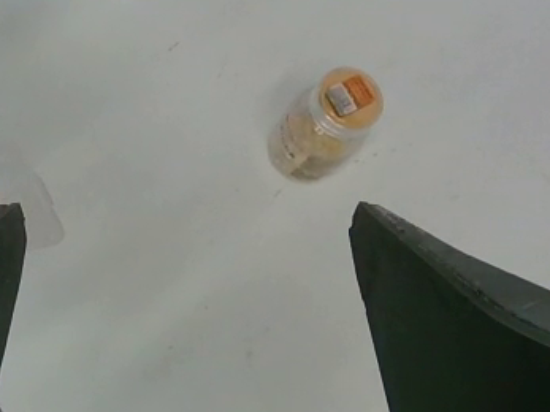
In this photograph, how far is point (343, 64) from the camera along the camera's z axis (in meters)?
0.468

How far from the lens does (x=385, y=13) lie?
48.7 cm

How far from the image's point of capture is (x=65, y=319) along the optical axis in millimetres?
381

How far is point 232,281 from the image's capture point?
0.411 metres

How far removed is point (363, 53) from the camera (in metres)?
0.474

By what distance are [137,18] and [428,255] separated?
381 mm

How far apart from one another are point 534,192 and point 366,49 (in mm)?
160

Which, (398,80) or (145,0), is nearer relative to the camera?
(145,0)

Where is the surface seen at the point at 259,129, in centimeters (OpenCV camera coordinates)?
(-1.2, -5.5, 44.0)

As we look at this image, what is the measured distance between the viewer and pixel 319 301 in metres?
0.421

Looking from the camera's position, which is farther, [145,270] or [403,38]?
[403,38]

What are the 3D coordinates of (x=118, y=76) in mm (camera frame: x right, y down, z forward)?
(-111, -91, 425)

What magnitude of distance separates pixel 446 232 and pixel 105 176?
23.9 centimetres

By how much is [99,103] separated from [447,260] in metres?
0.351

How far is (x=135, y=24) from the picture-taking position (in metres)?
0.437

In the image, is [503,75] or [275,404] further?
[503,75]

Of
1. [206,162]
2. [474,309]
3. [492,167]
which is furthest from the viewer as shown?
[492,167]

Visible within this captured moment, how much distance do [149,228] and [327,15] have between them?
0.705ft

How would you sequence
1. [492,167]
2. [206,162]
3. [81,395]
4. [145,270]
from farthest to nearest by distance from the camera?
[492,167] > [206,162] > [145,270] > [81,395]

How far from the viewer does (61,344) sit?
377 millimetres

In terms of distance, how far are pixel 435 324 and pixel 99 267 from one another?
0.319 m

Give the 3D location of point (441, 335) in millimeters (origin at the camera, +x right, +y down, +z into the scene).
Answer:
(26, 20, 104)

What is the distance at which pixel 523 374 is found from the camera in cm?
8.0
